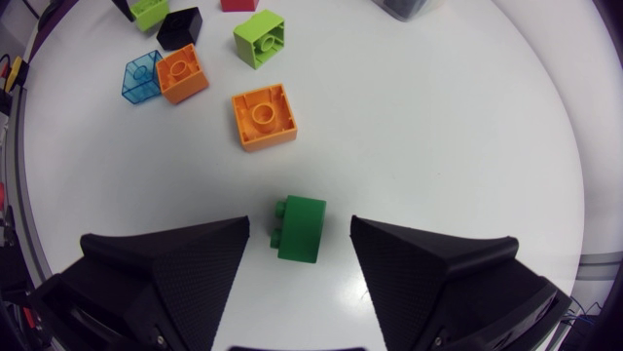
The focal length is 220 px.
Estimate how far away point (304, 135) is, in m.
0.145
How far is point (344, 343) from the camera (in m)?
0.118
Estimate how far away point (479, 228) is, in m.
0.142
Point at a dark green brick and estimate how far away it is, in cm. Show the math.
Position in the image: (300, 229)
Opposite edges: (280, 226), (321, 232)
Apparent size = √((321 - 280)² + (232 - 226)²) = 41 px
True size ≈ 2.0 cm
Distance = focal length × true size / apparent size = 220 × 2.0 / 41 = 10.7 cm
